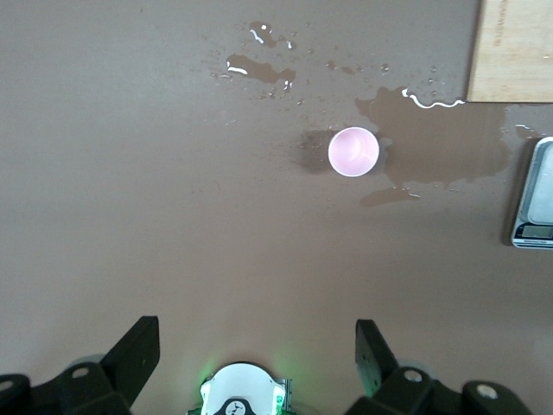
What three-part shift, in the hand's frame, reaches the pink cup (meters)?
=> 0.134 m to the right; 0.127 m up; 0.402 m forward
